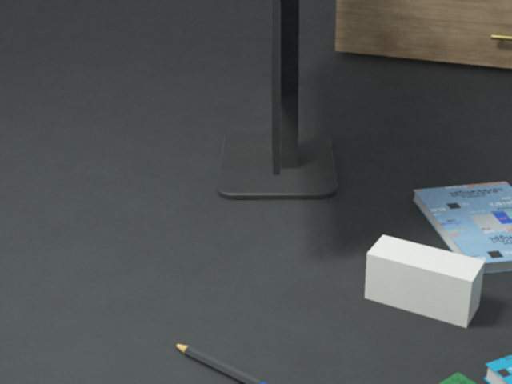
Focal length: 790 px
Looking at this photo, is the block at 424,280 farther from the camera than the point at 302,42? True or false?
False
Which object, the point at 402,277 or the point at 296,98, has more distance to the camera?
The point at 296,98
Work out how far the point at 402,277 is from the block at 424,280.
2.5 cm
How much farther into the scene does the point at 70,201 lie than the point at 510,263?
18.1 cm
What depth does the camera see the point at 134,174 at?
116.8 cm
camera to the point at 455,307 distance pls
81.4 cm
